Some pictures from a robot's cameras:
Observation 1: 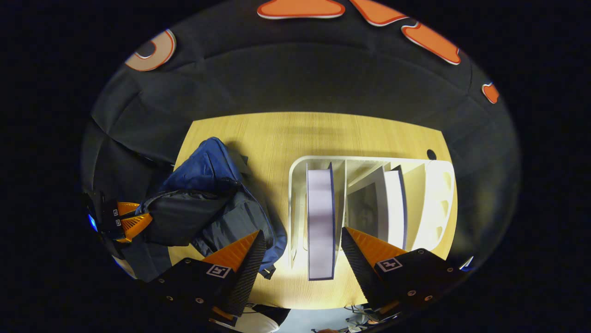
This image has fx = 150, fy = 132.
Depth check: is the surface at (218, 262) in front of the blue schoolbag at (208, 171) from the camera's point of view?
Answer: yes
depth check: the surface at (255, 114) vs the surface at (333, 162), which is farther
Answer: the surface at (255, 114)
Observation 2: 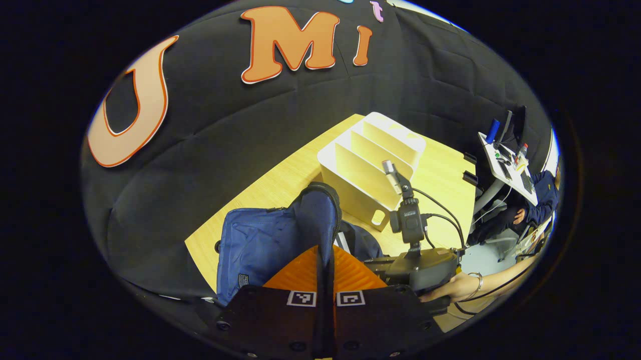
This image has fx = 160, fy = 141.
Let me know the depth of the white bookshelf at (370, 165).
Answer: around 40.9 cm
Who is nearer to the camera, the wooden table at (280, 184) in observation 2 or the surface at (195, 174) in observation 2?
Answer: the surface at (195, 174) in observation 2
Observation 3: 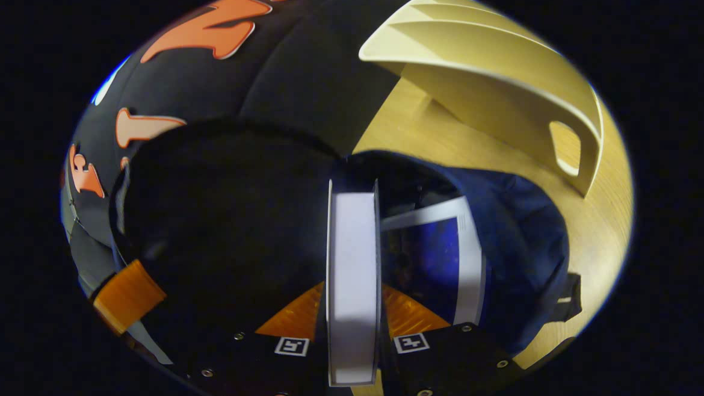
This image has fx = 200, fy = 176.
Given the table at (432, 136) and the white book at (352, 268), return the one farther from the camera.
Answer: the table
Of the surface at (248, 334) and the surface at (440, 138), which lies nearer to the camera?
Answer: the surface at (248, 334)
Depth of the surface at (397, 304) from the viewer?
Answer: around 10.3 cm
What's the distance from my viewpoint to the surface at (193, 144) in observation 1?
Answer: around 50.9 cm
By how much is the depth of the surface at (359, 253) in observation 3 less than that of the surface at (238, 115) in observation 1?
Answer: 39.9 cm
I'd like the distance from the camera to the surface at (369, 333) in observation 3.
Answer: around 9.2 cm
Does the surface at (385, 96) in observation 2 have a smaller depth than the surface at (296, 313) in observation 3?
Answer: no
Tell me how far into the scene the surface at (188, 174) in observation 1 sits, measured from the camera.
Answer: around 35.7 cm
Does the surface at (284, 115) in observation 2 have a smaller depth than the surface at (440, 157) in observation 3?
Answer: no
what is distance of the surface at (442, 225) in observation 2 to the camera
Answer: around 40.5 cm
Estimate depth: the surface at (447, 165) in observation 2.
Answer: around 57.7 cm
